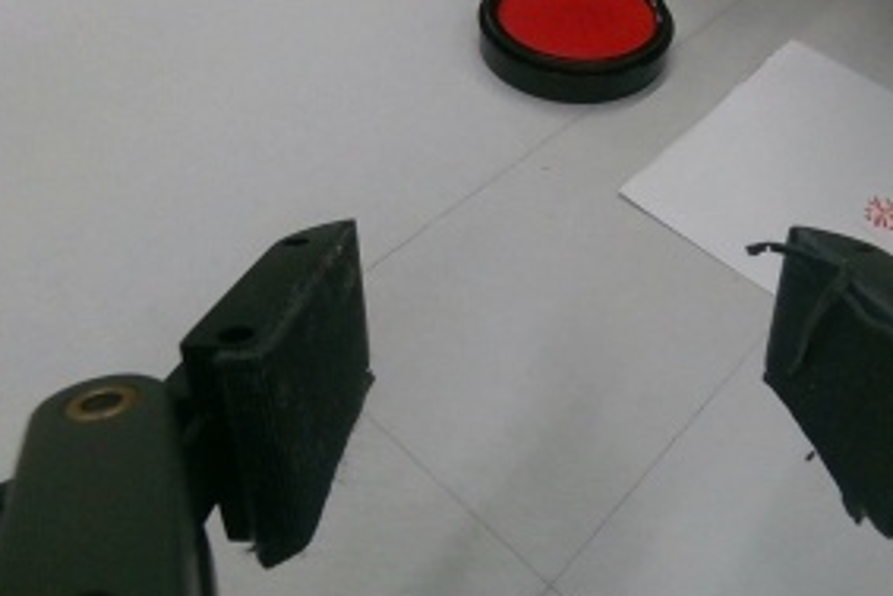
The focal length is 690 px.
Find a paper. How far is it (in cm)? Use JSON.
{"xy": [815, 152], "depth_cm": 22.2}
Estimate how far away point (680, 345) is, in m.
0.178
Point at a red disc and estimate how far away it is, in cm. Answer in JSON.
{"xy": [572, 14], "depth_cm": 23.9}
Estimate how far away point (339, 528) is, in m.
0.146
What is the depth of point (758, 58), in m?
0.250
